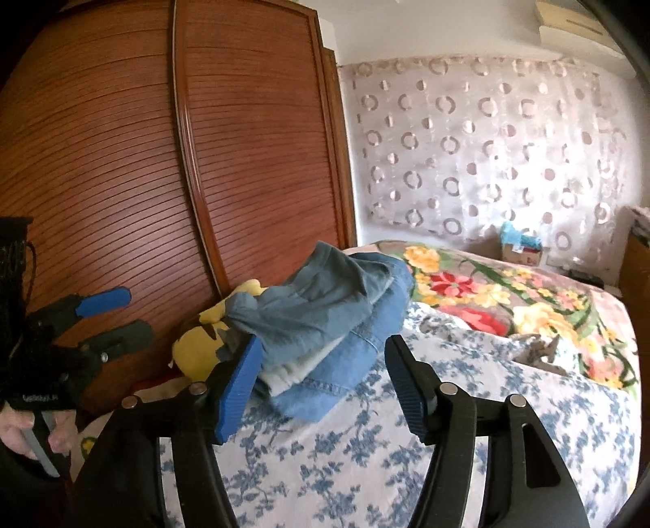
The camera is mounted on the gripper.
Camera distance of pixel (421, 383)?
~3.2 in
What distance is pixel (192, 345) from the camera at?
~22.8 in
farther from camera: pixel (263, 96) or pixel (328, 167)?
Pixel (328, 167)
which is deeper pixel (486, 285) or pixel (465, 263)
Pixel (465, 263)
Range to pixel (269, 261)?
~41.9 in
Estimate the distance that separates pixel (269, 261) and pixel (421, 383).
~40.3 in
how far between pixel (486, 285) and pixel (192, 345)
~43.2 in
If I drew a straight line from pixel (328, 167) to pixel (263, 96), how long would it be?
~19.6 in
